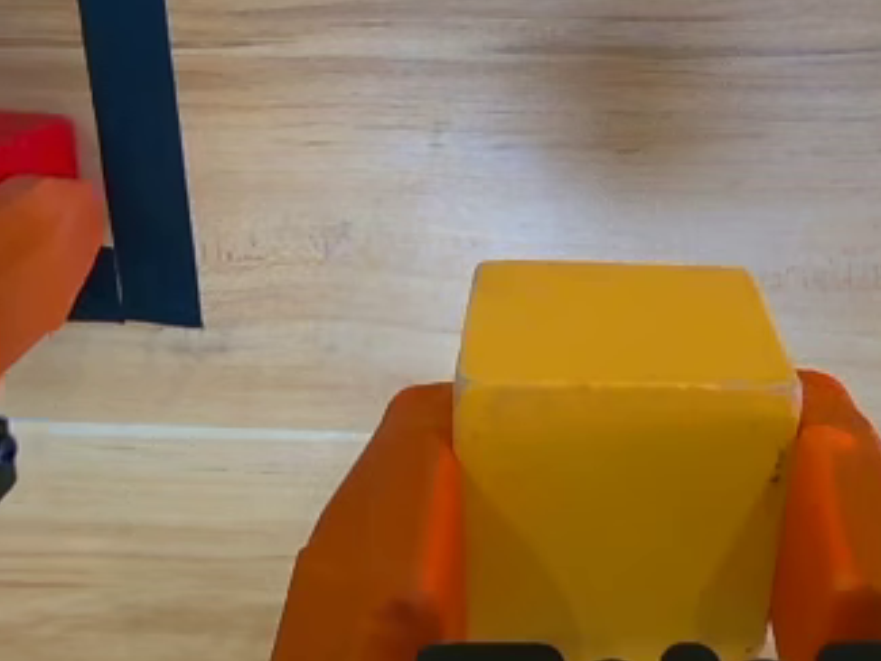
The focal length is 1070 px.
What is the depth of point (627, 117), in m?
0.239
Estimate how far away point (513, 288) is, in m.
0.141
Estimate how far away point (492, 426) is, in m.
0.123
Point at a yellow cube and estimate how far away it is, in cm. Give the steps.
Location: (627, 396)
Endpoints: (462, 464), (784, 464)
Size in pixels = 784 - 462 = 322 px
True size ≈ 3.8 cm
Depth = focal length · true size / size in pixels = 1070 · 3.8 / 322 = 12.6 cm
